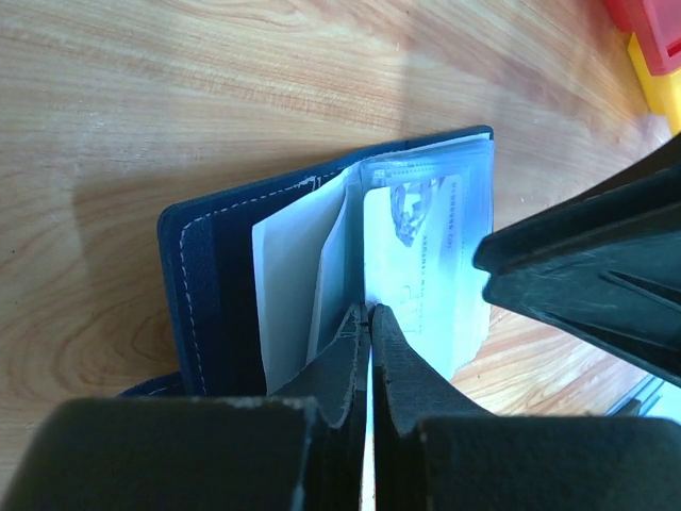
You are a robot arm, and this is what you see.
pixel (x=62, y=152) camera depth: 97 millimeters.
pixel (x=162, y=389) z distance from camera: 121 millimeters.
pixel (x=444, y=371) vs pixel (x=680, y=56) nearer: Pixel (x=444, y=371).
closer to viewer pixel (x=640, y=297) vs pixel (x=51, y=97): Pixel (x=51, y=97).
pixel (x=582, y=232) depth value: 153 millimeters.
